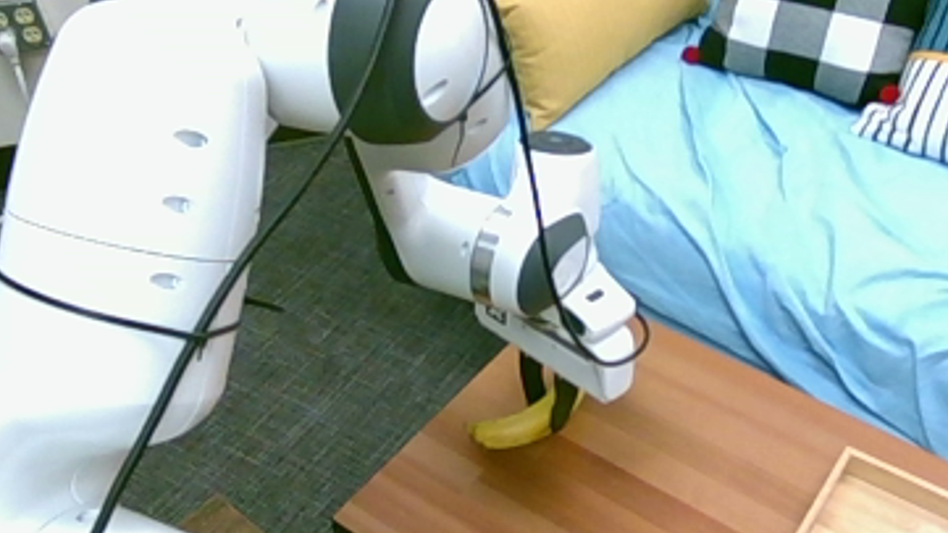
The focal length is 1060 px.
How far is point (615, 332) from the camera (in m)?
1.04
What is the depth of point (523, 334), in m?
1.12
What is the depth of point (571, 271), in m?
0.93
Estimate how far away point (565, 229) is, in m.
0.92
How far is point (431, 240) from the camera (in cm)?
92.7
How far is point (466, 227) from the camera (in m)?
0.92
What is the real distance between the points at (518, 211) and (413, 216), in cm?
9.4
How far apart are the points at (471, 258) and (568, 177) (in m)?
0.12
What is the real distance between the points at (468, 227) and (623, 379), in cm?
24.4
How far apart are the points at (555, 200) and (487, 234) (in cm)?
6.9
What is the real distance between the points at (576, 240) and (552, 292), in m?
0.05
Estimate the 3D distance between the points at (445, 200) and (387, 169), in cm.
13.3
